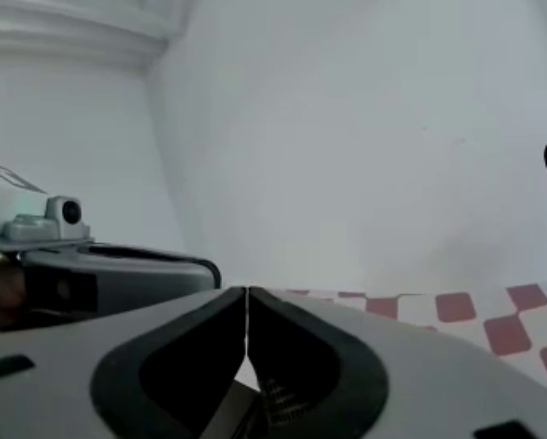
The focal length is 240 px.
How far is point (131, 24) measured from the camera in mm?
926

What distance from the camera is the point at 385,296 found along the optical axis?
1.660 feet

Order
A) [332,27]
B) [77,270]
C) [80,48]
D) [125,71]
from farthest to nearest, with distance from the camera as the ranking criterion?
[125,71]
[80,48]
[332,27]
[77,270]

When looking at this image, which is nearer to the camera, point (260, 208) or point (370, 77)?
point (370, 77)

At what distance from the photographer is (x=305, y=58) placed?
88.6cm

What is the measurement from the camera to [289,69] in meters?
0.94

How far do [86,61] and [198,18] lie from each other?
79.1cm

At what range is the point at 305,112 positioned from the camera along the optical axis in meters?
0.98

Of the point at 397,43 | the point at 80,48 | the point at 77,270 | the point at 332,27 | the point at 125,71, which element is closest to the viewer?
the point at 77,270

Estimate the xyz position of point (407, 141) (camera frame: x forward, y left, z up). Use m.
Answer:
(0.836, -0.515, 0.275)

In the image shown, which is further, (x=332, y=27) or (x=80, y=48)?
(x=80, y=48)

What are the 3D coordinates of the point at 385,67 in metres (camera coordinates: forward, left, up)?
(0.769, -0.443, 0.551)

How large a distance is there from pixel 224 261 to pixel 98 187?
2.908ft

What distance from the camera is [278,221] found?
4.041 feet

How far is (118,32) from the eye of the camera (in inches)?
38.05

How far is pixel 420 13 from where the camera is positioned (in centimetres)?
62.8

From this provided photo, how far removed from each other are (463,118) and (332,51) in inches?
22.35

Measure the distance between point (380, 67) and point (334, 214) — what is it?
636 mm

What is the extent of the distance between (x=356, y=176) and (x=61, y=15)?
5.312ft

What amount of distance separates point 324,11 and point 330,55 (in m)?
0.20

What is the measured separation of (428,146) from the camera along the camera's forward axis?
2.650ft

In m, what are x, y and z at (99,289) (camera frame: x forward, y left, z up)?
(0.088, 0.071, -0.033)

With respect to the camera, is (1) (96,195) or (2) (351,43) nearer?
(2) (351,43)
